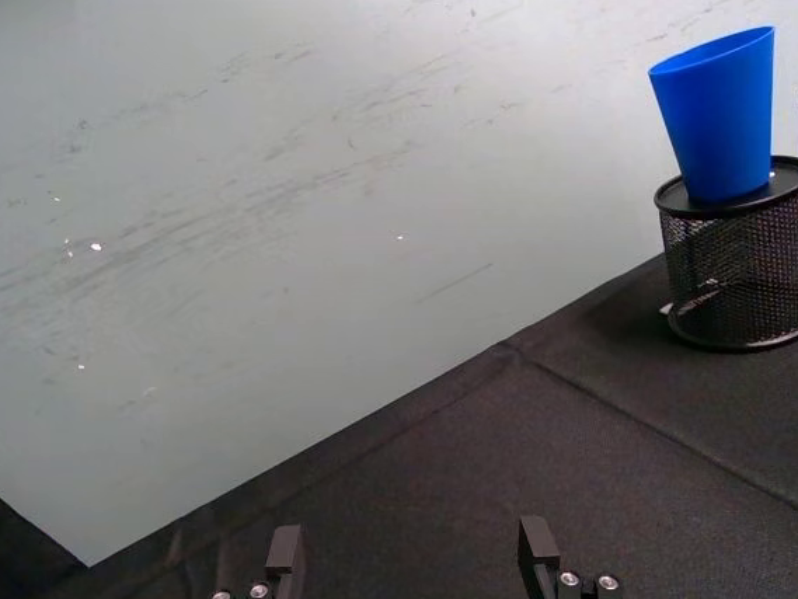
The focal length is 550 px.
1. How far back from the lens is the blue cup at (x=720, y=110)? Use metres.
about 0.299 m
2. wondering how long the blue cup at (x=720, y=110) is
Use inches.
about 3.8 in
